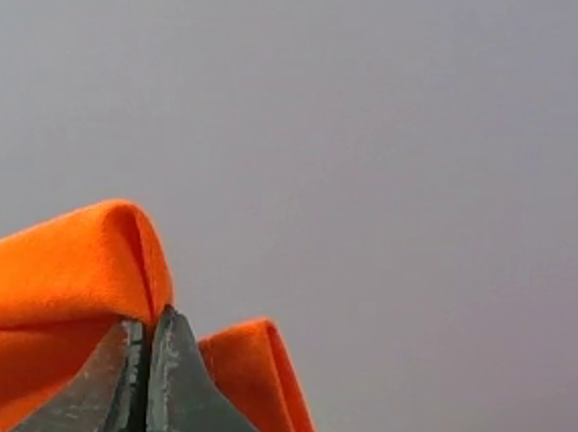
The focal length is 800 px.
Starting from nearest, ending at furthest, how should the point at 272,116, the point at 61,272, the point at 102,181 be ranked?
the point at 61,272
the point at 272,116
the point at 102,181

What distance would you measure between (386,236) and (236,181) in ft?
0.506

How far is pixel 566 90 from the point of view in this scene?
2.330 ft

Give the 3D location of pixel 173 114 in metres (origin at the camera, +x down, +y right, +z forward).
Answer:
(-0.098, -0.113, 0.767)

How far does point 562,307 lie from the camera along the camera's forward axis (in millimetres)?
792

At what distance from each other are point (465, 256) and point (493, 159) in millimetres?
100

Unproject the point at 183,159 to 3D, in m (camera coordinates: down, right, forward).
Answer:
(-0.056, -0.106, 0.785)

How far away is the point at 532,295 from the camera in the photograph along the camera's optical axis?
0.791 meters

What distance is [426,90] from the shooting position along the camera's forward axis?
0.726 metres

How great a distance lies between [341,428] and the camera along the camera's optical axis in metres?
0.889

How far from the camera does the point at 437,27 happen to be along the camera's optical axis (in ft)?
2.304

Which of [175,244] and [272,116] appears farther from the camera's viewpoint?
[175,244]

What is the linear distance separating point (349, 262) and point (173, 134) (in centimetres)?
21.5

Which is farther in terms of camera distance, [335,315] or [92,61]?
[335,315]

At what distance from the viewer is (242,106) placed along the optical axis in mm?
755

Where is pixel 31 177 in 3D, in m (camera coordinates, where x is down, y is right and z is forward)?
(-0.041, -0.273, 0.817)

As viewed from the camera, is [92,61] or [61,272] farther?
[92,61]

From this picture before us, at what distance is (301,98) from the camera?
29.26 inches

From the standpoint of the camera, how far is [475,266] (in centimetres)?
78.7

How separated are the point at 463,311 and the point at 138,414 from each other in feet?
2.411

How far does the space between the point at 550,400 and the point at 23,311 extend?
772 millimetres

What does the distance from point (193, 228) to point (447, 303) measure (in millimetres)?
262

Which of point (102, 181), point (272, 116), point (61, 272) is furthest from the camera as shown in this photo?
point (102, 181)
